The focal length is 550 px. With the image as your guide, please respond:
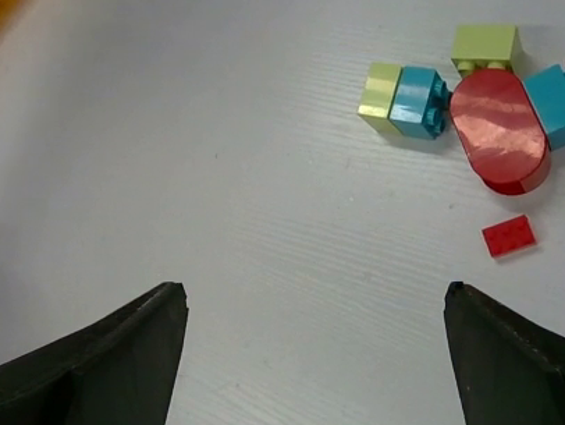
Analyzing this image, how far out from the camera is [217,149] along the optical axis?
1.305ft

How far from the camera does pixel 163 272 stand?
40.4cm

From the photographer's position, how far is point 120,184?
44.1 centimetres

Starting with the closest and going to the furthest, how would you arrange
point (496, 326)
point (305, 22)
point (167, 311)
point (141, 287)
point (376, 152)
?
point (496, 326)
point (167, 311)
point (376, 152)
point (305, 22)
point (141, 287)

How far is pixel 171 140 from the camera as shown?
421 mm

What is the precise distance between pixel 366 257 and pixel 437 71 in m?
0.113

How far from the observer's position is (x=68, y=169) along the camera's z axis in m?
0.475

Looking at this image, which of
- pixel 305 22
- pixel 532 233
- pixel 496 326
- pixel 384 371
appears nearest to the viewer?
pixel 496 326

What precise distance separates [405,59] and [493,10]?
0.057 meters

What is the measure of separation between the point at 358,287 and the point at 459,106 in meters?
0.119

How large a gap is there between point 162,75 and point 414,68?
0.218 meters

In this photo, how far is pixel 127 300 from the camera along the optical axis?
0.418 m

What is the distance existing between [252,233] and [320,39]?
13.8 centimetres

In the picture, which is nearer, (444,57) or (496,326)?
(496,326)

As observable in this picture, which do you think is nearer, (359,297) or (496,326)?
(496,326)

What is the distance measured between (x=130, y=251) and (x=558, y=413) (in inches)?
15.01

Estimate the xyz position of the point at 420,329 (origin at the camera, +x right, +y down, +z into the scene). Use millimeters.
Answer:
(78, 66, 304)

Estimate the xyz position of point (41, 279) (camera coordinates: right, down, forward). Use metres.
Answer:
(-0.203, 0.056, 0.470)

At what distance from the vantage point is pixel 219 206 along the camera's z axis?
1.275ft

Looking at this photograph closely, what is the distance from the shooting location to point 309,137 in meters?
0.361

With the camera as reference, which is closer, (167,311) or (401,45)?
(167,311)

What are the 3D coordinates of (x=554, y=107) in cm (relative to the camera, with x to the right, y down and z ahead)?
(13.2, -5.1, 25.9)

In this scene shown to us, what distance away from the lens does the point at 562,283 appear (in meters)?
0.272
